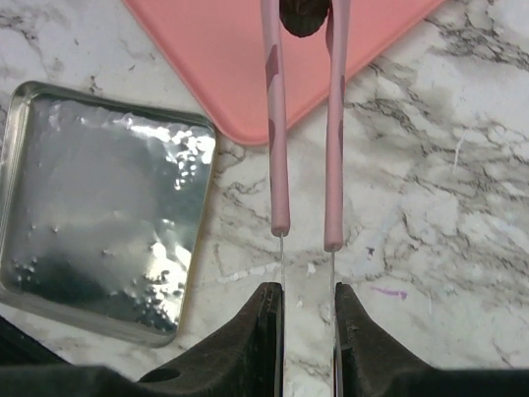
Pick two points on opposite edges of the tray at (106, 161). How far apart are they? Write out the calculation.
Actual span ≈ 18.7 cm
Edge pixels: (73, 324), (118, 102)
Span in the image = √((118 − 73)² + (324 − 102)²) = 227 px
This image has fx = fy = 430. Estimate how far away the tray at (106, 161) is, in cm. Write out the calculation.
Distance = focal length × actual span ÷ span in the image = 430 × 18.7 ÷ 227 = 35.4 cm
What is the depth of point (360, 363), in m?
0.079
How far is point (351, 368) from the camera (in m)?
0.079
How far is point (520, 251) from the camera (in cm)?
29.9
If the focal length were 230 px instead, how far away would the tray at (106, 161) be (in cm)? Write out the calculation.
Distance = focal length × actual span ÷ span in the image = 230 × 18.7 ÷ 227 = 18.9 cm
